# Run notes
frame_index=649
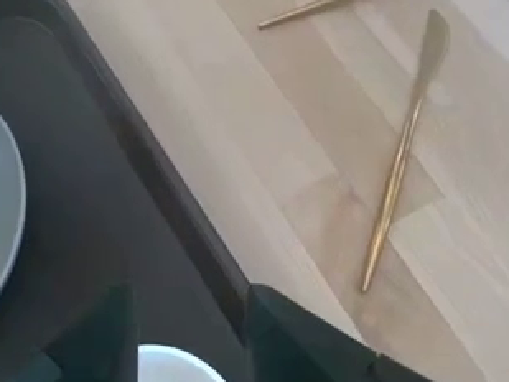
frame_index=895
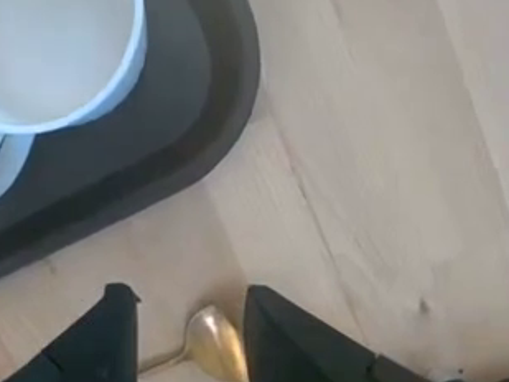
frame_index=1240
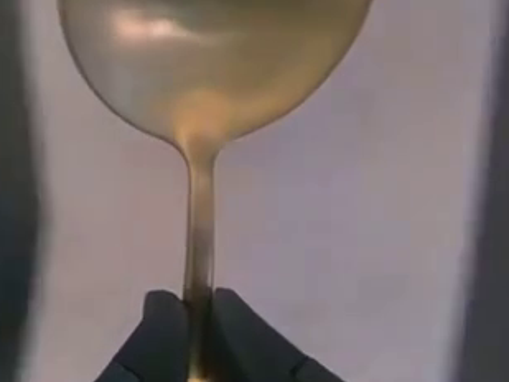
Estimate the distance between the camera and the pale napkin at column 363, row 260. 153 mm
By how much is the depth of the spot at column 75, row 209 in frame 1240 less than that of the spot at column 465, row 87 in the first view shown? 262 mm
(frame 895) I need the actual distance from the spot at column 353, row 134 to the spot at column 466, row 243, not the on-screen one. 88 mm
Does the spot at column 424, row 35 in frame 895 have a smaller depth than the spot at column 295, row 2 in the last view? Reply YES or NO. NO
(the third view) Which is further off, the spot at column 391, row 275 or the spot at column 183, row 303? the spot at column 391, row 275
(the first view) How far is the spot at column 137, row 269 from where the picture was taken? 337 mm
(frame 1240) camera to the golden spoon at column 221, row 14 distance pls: 89 mm
